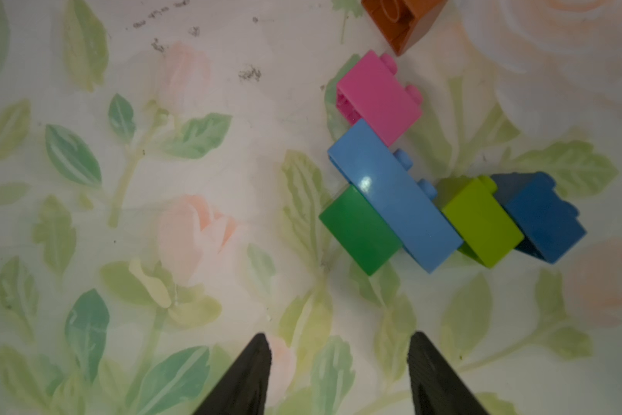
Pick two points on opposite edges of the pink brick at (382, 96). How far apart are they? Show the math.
True size ≈ 3.4 cm
Opposite edges: (352, 67), (412, 124)
Apparent size = √((412 - 352)² + (124 - 67)²) = 83 px
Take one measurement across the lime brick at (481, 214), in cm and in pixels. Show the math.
True size ≈ 2.2 cm
Opposite edges: (455, 229), (500, 205)
Apparent size = √((500 - 455)² + (229 - 205)²) = 51 px
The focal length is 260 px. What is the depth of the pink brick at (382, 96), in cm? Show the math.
Depth = focal length · true size / apparent size = 260 · 3.4 / 83 = 10.7 cm
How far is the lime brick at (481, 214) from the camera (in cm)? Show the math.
Depth = focal length · true size / apparent size = 260 · 2.2 / 51 = 11.2 cm
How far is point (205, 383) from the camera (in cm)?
14.8
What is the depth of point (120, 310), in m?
0.144
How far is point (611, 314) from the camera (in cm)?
15.0
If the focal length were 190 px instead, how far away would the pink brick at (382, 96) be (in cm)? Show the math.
Depth = focal length · true size / apparent size = 190 · 3.4 / 83 = 7.8 cm
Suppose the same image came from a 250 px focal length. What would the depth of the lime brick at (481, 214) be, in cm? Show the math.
Depth = focal length · true size / apparent size = 250 · 2.2 / 51 = 10.8 cm
